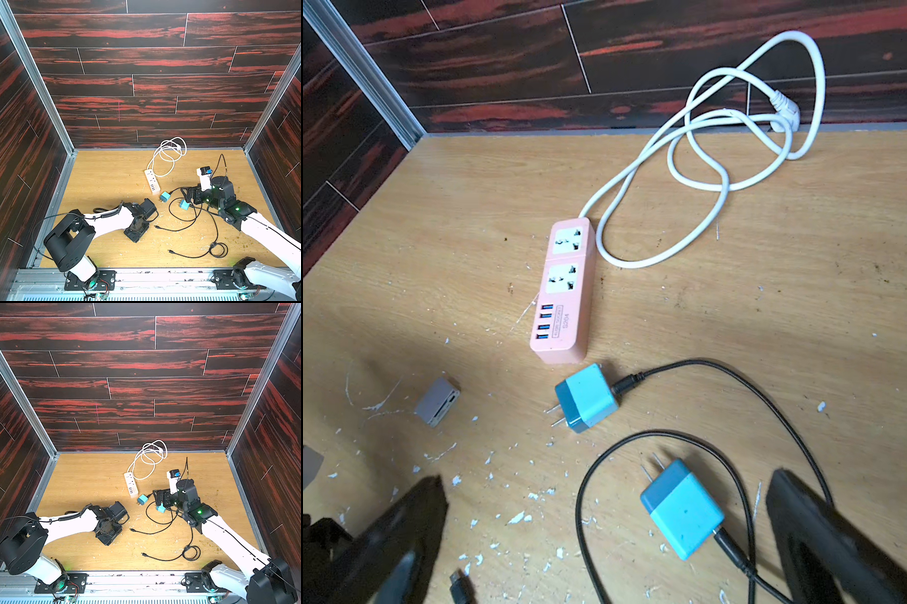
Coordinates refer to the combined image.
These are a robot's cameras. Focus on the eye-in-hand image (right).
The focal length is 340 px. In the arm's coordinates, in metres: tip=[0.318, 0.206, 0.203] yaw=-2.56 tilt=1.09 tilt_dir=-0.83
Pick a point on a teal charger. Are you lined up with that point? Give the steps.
Teal charger: at (681, 515)
Where the gripper would land if lowered straight down: (669, 527)
Offset right in the picture: about 0.010 m
Offset up in the picture: about 0.006 m
Picture right, in the arm's axes = (cos(yaw), sin(yaw)) = (cos(-2.56), sin(-2.56)) = (-0.836, -0.549)
Picture up, in the arm's axes = (-sin(yaw), cos(yaw)) = (0.549, -0.836)
Move = offset right * picture right + offset up * picture up = 0.010 * (-0.836, -0.549) + 0.006 * (0.549, -0.836) = (-0.005, -0.011) m
Target = tip + move = (0.318, 0.206) + (-0.005, -0.011) = (0.313, 0.195) m
Length of the move = sqrt((-0.005)^2 + (-0.011)^2) = 0.012 m
Lined up (within 0.02 m)? 0.012 < 0.02, so yes
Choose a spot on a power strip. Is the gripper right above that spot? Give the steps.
Power strip: at (565, 293)
Where the gripper would land if lowered straight down: (669, 527)
Offset right in the picture: about -0.084 m
Offset up in the picture: about 0.191 m
Picture right, in the arm's axes = (cos(yaw), sin(yaw)) = (cos(-2.56), sin(-2.56)) = (-0.836, -0.549)
Picture up, in the arm's axes = (-sin(yaw), cos(yaw)) = (0.549, -0.836)
Move = offset right * picture right + offset up * picture up = -0.084 * (-0.836, -0.549) + 0.191 * (0.549, -0.836) = (0.175, -0.114) m
Target = tip + move = (0.318, 0.206) + (0.175, -0.114) = (0.493, 0.092) m
Length of the move = sqrt(0.175^2 + (-0.114)^2) = 0.209 m
Lined up (within 0.02 m)? 0.209 >= 0.02, so no
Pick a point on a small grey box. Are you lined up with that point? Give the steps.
Small grey box: at (437, 401)
Where the gripper would land if lowered straight down: (669, 527)
Offset right in the picture: about -0.231 m
Offset up in the picture: about 0.105 m
Picture right, in the arm's axes = (cos(yaw), sin(yaw)) = (cos(-2.56), sin(-2.56)) = (-0.836, -0.549)
Picture up, in the arm's axes = (-sin(yaw), cos(yaw)) = (0.549, -0.836)
Move = offset right * picture right + offset up * picture up = -0.231 * (-0.836, -0.549) + 0.105 * (0.549, -0.836) = (0.251, 0.039) m
Target = tip + move = (0.318, 0.206) + (0.251, 0.039) = (0.569, 0.245) m
Length of the move = sqrt(0.251^2 + 0.039^2) = 0.254 m
Lined up (within 0.02 m)? 0.254 >= 0.02, so no
